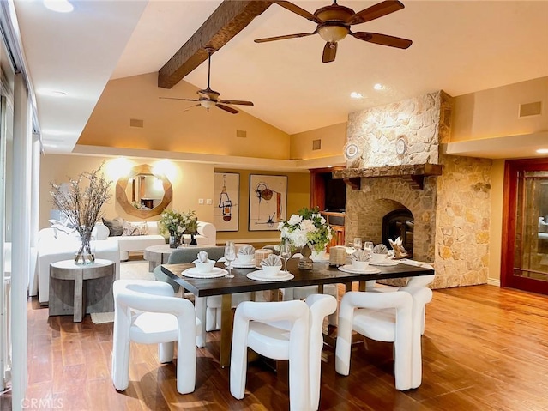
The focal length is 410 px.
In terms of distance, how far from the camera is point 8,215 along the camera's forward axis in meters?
2.44

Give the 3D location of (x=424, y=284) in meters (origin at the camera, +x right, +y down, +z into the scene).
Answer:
(1.31, 0.69, 3.58)

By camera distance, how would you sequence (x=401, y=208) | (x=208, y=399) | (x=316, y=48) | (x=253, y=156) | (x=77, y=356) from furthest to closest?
(x=253, y=156) → (x=401, y=208) → (x=316, y=48) → (x=77, y=356) → (x=208, y=399)

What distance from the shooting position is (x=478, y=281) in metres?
6.61

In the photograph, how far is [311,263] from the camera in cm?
344

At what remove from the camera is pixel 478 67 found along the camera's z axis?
5.29m

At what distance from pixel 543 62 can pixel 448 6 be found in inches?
60.2

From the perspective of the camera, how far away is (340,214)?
925cm

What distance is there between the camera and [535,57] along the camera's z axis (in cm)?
484

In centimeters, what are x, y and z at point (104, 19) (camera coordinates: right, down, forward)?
(-79, -87, 191)

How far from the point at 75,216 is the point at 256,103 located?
5649mm

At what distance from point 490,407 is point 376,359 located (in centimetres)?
96

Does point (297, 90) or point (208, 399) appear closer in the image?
point (208, 399)

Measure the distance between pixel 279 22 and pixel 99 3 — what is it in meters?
4.17

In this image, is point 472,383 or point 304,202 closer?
point 472,383

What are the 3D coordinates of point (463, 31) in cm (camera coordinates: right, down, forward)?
(215, -198, 466)

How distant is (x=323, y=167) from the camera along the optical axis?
9421mm

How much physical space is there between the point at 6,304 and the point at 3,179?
81 centimetres

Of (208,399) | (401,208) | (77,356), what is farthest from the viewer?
(401,208)

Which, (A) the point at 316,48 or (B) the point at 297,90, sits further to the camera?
(B) the point at 297,90

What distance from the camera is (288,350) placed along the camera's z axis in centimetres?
256

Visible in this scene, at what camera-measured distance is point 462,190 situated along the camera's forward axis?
6313 millimetres

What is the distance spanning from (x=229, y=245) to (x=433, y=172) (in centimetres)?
378
